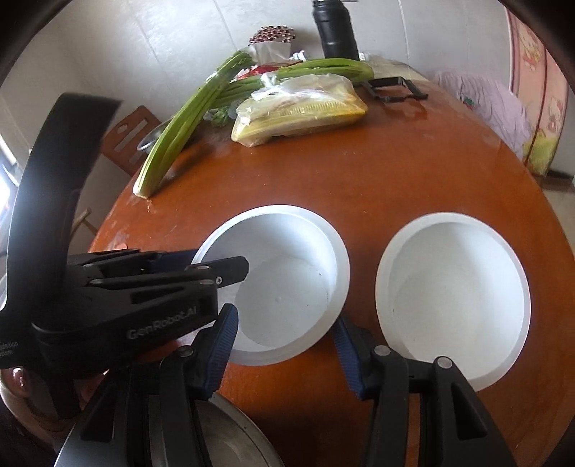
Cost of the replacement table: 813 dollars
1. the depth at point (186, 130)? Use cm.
34.2 centimetres.
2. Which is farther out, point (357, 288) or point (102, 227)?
Point (102, 227).
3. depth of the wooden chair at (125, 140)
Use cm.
82.9 centimetres.
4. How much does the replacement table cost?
The replacement table costs 813 dollars.
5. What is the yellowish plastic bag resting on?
The yellowish plastic bag is on the reddish-brown table.
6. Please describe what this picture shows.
A black gripper is at a white bowl above a reddish-brown table, with another white bowl beside it and long green vegetables and a yellowish plastic bag farther back.
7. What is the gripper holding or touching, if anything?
A white bowl.
